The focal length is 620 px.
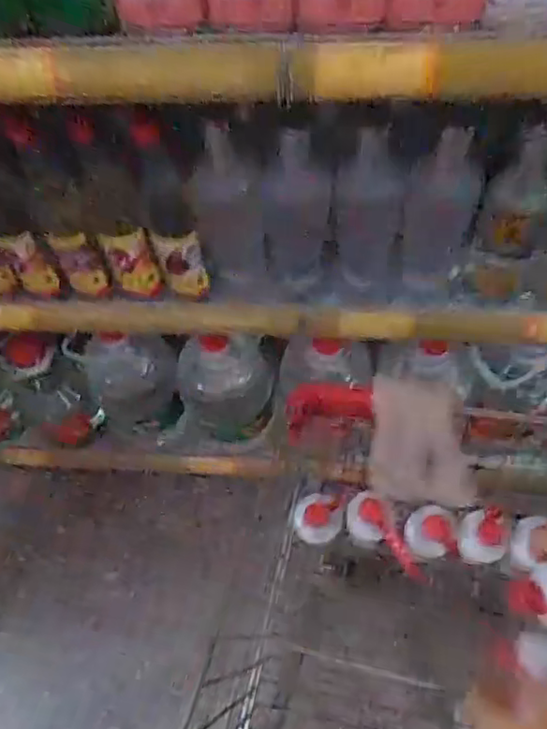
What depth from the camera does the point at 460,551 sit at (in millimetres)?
647

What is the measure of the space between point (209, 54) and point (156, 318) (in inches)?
15.79

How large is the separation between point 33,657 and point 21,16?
107.2cm

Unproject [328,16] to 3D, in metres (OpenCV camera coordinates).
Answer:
(0.040, -0.251, 0.446)

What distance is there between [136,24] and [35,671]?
1.096 metres

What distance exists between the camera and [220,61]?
1.547ft

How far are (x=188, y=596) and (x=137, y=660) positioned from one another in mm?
141

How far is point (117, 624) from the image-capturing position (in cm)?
114.2

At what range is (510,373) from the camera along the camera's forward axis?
0.879 m

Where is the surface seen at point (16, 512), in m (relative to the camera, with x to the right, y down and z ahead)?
(-0.490, 0.283, 1.176)

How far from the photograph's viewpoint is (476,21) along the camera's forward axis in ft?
1.453

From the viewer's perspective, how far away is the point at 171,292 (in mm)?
764

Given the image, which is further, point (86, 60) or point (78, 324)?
point (78, 324)

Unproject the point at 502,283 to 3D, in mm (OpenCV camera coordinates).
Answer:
(278, -99, 744)

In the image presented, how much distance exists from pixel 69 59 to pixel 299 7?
0.177 meters

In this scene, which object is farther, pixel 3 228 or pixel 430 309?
pixel 430 309

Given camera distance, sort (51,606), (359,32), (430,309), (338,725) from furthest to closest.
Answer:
(51,606), (430,309), (338,725), (359,32)

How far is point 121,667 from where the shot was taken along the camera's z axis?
3.672 feet

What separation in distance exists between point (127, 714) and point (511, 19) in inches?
45.82

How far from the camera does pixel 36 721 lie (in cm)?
108.2

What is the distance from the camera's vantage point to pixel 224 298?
2.551 feet

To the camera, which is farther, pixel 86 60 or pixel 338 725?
pixel 338 725

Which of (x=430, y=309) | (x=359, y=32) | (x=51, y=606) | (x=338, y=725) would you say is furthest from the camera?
(x=51, y=606)
